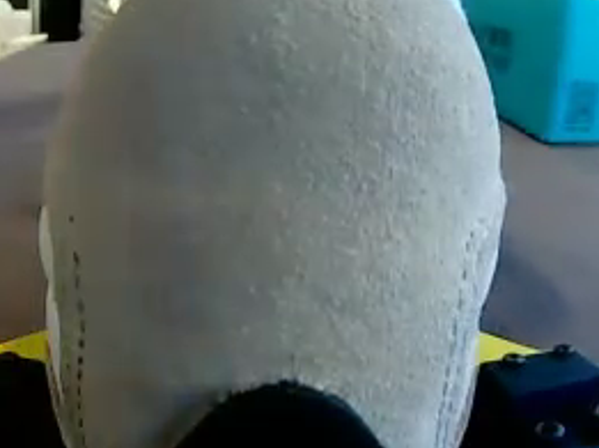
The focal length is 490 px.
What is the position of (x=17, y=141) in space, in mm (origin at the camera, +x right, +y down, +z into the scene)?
(-215, -57, 319)

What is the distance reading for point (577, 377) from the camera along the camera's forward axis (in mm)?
76

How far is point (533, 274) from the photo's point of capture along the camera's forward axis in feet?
0.703

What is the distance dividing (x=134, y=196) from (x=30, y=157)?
29.5 cm

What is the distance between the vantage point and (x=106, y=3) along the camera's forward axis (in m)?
2.679

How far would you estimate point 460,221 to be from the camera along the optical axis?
0.201ft

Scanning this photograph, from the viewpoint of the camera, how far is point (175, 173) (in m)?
0.054

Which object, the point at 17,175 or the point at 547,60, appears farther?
the point at 547,60

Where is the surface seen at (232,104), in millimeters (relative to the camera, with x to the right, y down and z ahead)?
(-7, -13, 53)

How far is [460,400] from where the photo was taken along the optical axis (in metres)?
0.068

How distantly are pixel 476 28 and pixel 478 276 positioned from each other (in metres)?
0.506

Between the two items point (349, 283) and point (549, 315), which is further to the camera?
point (549, 315)

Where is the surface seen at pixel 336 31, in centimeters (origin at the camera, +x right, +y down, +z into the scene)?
(0.4, -2.2, 5.2)

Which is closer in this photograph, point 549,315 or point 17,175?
point 549,315

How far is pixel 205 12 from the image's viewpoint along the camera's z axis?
0.169ft

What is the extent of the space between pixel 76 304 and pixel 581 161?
0.411 m

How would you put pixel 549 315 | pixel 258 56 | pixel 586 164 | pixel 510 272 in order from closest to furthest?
pixel 258 56 → pixel 549 315 → pixel 510 272 → pixel 586 164

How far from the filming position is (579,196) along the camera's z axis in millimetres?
298

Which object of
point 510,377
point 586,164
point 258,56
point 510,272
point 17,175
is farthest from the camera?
point 586,164

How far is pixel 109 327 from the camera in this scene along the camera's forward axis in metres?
0.058

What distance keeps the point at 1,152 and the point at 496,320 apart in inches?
12.86

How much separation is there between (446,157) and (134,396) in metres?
0.050

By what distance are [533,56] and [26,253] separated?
1.423 feet
